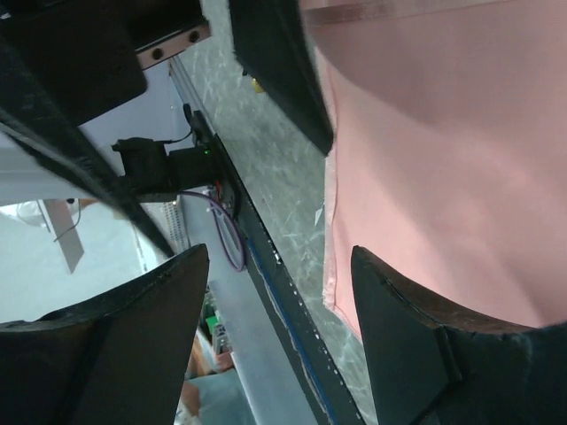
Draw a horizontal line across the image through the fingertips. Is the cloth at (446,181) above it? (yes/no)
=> yes
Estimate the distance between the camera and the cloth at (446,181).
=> around 17.2 centimeters
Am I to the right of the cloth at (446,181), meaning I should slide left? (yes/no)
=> no
